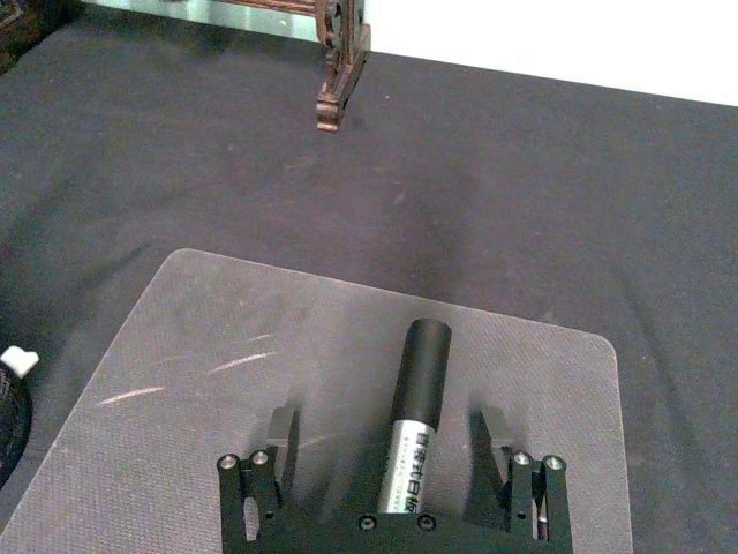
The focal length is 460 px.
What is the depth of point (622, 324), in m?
0.221
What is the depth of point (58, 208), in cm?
25.8
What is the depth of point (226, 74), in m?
0.329
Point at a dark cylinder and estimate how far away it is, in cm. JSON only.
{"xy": [419, 391], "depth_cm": 18.1}
